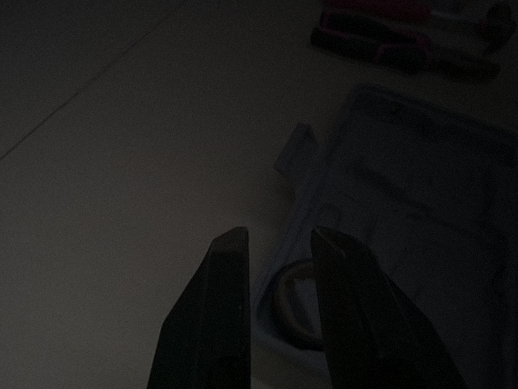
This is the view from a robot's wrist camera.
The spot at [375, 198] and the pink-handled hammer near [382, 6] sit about 9.5 inches from each other.
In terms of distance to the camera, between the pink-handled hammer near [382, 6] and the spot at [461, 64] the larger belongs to the pink-handled hammer near [382, 6].
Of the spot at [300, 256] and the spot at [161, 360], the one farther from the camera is the spot at [300, 256].
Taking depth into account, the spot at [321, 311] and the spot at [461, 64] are 12.3 inches apart.
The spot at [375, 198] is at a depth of 8.9 inches.
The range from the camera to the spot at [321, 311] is 3.3 inches.
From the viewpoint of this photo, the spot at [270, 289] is 7.2 inches away.
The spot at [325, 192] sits 9.0 inches from the camera.
